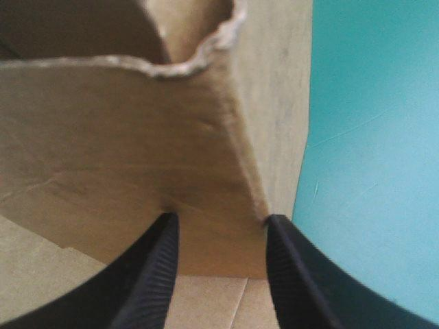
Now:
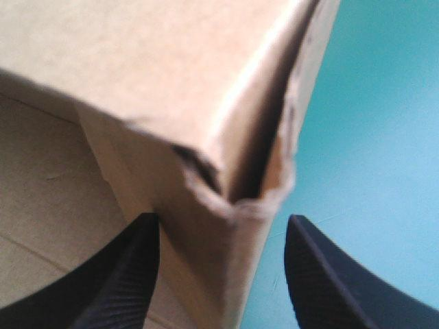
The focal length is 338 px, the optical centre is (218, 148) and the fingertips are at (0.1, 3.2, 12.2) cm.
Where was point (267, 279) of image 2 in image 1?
[309, 185]
